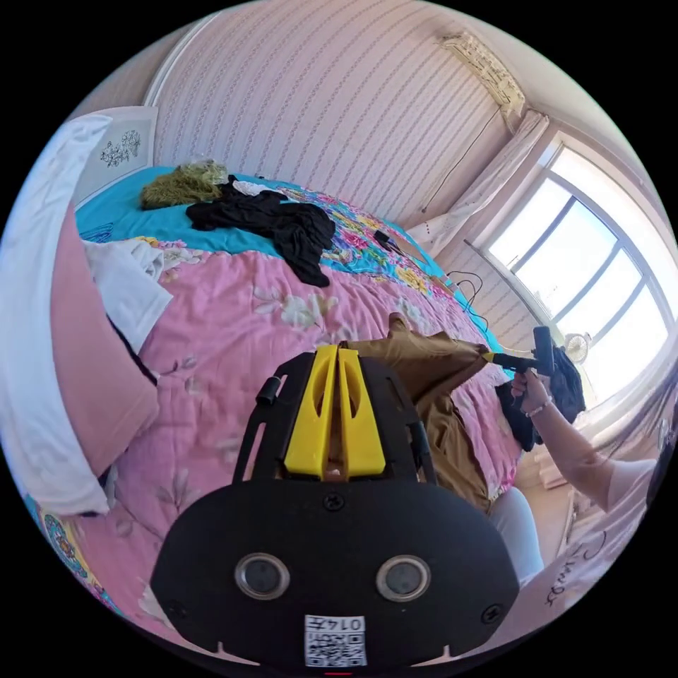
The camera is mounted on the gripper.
the spot at (381, 321) camera depth: 60cm
the spot at (444, 292) depth from viewpoint: 121cm
Euclidean distance the spot at (434, 252) to the spot at (381, 321): 197cm
real distance the spot at (200, 310) to the spot at (295, 461): 41cm
the spot at (295, 461) depth estimate: 6cm
the spot at (477, 217) observed depth: 160cm
the spot at (477, 217) to the spot at (444, 292) dist: 138cm
